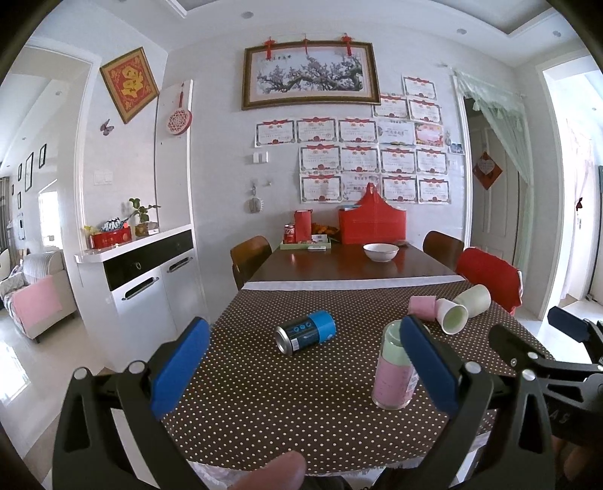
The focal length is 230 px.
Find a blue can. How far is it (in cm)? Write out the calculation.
Location: (305, 332)
Edges: (299, 318), (310, 346)
Apparent size = √((310 − 299)² + (346 − 318)²) = 30 px
True size ≈ 6.1 cm
Distance = focal length × true size / apparent size = 230 × 6.1 / 30 = 46.8 cm
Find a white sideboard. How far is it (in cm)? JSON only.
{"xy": [143, 271], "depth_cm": 108.2}
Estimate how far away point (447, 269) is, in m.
0.872
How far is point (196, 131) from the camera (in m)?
1.484
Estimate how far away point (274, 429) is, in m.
0.264
